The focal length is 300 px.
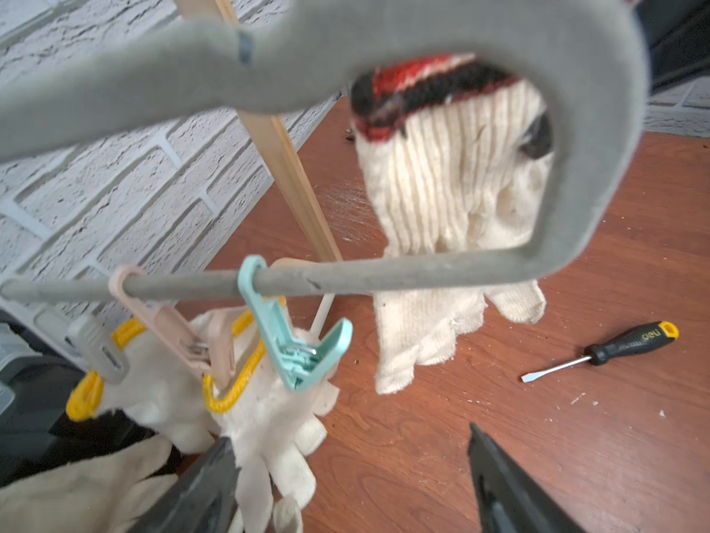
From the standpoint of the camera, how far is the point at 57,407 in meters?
0.217

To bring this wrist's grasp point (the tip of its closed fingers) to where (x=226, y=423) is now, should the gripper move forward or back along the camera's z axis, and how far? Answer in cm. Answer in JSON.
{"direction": "forward", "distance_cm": 4.8}

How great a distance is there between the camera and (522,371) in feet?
1.075

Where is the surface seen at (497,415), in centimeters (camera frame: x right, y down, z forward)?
(15.0, 14.7, 31.0)

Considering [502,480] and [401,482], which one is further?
[401,482]

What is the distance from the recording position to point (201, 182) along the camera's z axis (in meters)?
0.485

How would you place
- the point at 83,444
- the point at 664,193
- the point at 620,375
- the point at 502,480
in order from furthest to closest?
the point at 664,193
the point at 620,375
the point at 83,444
the point at 502,480

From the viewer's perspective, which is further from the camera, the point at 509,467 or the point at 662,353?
the point at 662,353

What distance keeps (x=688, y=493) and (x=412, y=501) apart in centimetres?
23.9

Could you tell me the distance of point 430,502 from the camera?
283 mm

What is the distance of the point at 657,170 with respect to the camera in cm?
43.9

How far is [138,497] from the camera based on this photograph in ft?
0.824

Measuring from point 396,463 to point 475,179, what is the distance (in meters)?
0.305

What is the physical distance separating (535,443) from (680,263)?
11.00 inches

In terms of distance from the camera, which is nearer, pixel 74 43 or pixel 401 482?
pixel 401 482

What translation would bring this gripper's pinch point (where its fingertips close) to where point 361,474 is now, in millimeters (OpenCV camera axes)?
(6, 150, 212)

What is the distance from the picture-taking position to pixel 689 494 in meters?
0.254

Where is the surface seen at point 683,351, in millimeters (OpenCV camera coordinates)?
(346, 83, 311)

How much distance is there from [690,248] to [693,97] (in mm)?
272

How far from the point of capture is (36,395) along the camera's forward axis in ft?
0.721

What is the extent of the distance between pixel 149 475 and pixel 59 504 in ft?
0.231

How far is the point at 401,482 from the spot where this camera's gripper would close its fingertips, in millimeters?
256

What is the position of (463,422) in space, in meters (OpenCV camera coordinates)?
(0.115, 0.155, 0.313)

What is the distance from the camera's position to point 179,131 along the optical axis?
43.8 cm

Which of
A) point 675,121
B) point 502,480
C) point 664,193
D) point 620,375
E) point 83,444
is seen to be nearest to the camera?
point 502,480

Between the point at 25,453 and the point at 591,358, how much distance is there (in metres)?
0.496

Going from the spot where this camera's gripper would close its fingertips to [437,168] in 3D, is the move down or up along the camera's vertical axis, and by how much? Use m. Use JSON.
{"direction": "up", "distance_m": 0.079}
